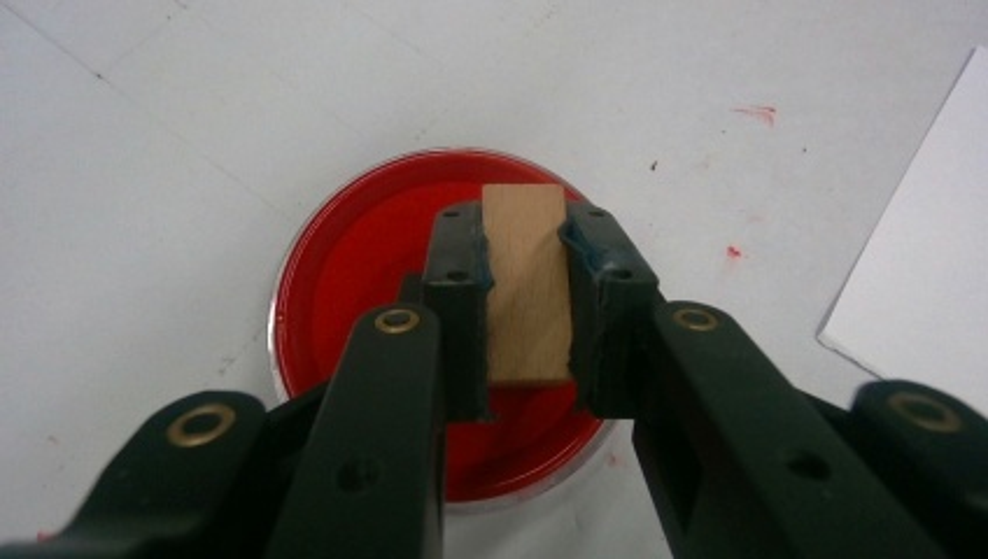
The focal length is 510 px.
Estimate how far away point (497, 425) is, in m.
0.101
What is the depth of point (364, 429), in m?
0.057
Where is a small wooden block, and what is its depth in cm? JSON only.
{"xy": [530, 331], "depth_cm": 9.7}
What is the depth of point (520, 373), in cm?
9.5
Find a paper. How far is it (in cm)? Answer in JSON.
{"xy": [907, 324], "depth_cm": 12.4}
